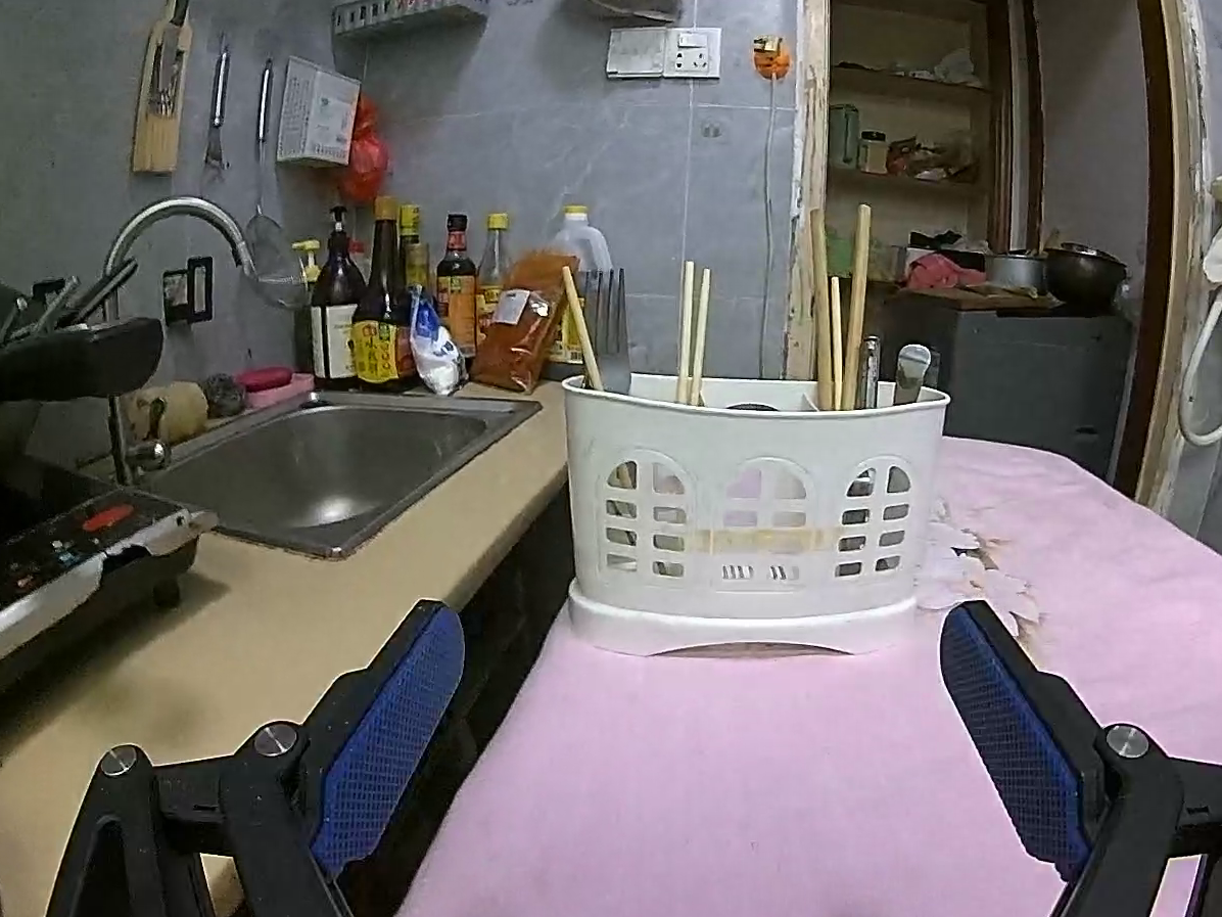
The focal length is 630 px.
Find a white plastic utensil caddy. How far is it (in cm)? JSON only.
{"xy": [754, 517], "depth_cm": 27.8}
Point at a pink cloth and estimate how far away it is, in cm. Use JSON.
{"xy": [795, 819], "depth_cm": 19.1}
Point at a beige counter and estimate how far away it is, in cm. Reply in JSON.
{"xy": [213, 645], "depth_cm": 24.2}
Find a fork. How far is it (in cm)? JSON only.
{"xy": [613, 328], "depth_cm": 89.8}
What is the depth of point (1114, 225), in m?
1.288
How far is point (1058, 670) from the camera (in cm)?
27.3
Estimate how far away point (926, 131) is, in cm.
200.6
